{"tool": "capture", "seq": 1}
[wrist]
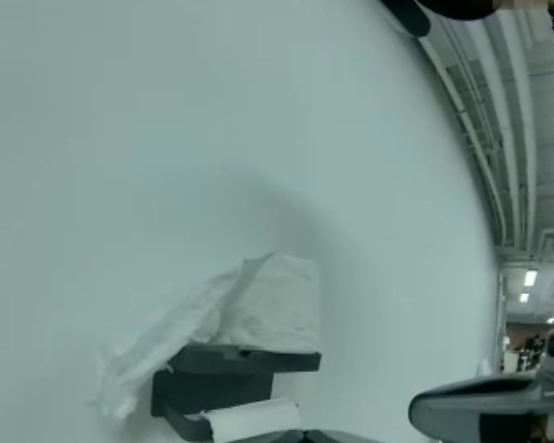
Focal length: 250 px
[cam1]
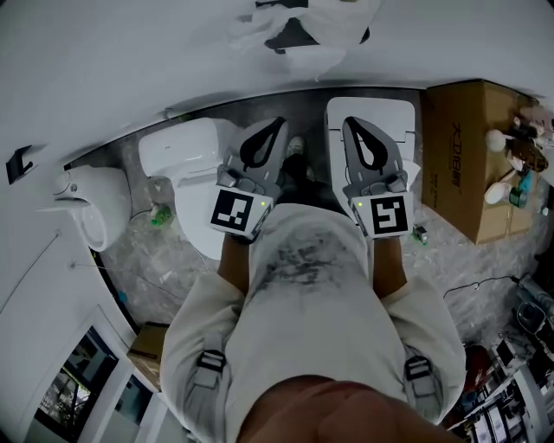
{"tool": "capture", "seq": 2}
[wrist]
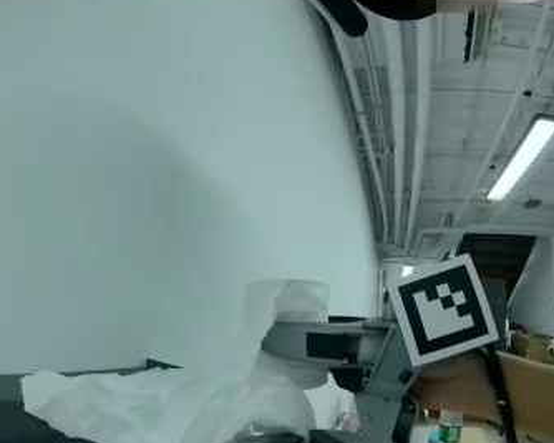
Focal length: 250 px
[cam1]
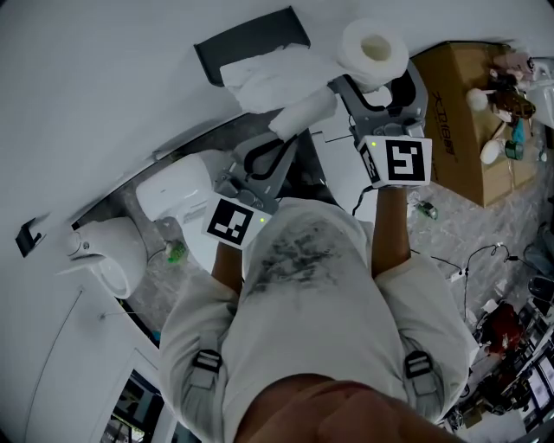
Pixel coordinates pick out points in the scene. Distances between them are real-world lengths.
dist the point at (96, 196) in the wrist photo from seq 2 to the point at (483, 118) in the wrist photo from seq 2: 252.8 centimeters
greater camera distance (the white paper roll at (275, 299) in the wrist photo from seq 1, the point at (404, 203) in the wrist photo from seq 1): the point at (404, 203) in the wrist photo from seq 1
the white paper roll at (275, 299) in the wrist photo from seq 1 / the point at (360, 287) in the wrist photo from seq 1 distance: 32.4 centimeters
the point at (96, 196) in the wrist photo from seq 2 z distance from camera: 22.5 centimeters
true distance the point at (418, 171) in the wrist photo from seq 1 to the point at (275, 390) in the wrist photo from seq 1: 86.6 centimeters
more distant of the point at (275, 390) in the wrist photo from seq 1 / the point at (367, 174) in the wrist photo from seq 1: the point at (367, 174) in the wrist photo from seq 1
